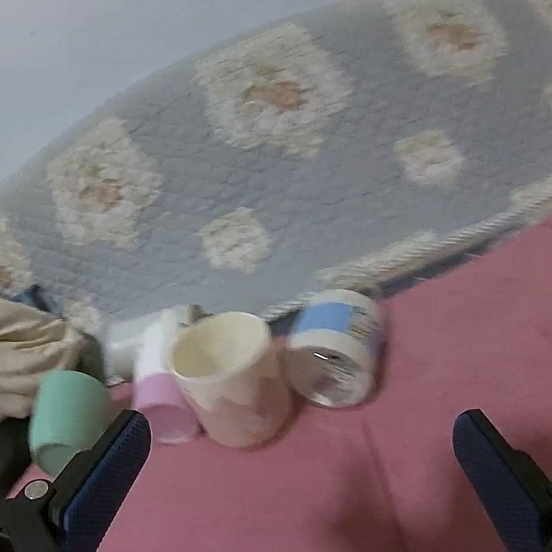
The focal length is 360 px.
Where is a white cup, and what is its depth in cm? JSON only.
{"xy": [236, 407], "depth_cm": 25.8}
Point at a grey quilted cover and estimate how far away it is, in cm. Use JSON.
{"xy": [367, 139], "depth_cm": 44.7}
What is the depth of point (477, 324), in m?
0.307
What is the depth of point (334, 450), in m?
0.274
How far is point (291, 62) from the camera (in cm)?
41.3
